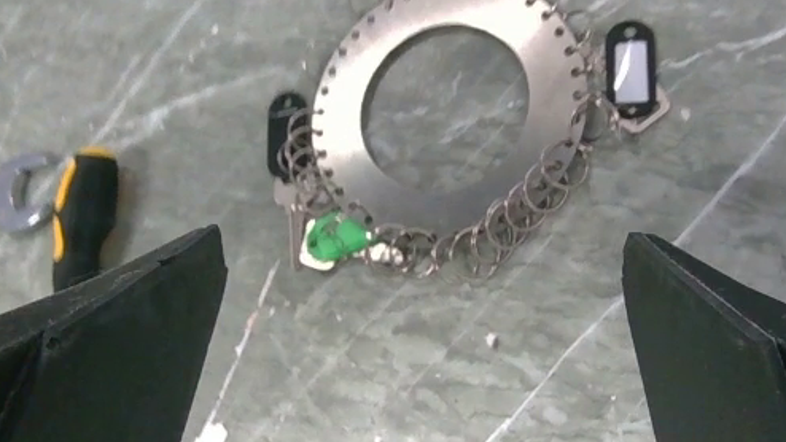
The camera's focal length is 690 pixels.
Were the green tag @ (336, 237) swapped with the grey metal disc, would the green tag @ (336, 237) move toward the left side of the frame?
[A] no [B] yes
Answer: A
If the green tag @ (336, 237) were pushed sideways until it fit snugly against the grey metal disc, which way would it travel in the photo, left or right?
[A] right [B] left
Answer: A
